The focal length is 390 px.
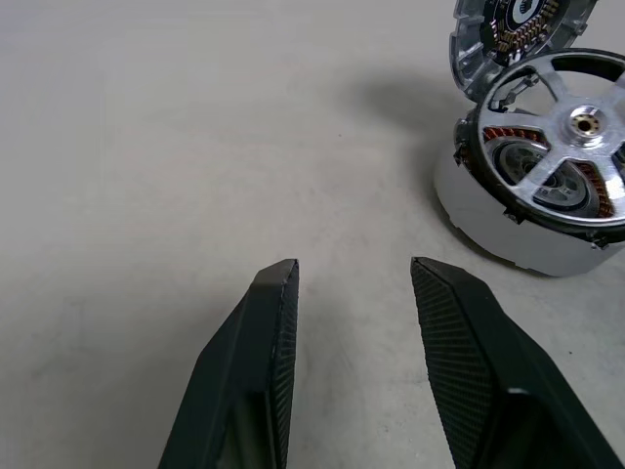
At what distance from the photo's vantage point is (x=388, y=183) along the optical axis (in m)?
0.170

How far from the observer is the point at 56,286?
4.67 inches

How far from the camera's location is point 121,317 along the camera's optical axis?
0.116 m

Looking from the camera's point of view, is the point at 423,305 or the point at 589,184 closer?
the point at 423,305

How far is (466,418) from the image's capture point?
6.9cm

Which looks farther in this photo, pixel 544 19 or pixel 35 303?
pixel 544 19

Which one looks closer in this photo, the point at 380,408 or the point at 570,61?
the point at 380,408

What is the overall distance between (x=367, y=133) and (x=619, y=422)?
14.7 cm

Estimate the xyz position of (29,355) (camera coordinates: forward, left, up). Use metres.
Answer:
(0.105, 0.079, -0.033)

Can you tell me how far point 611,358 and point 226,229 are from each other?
146 mm

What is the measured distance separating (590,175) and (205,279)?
146mm

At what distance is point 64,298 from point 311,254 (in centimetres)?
8.0

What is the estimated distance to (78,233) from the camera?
0.431ft

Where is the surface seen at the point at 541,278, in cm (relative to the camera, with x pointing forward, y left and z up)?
(14.9, -9.0, -1.7)

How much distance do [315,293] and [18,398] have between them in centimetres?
8.7

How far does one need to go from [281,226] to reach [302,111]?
7.3 centimetres

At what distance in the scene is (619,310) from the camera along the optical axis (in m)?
0.149

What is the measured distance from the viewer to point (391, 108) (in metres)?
0.203

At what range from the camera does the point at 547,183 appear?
0.144m

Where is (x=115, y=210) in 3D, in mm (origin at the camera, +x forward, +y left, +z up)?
(140, 72, 9)

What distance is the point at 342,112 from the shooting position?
19.5 centimetres
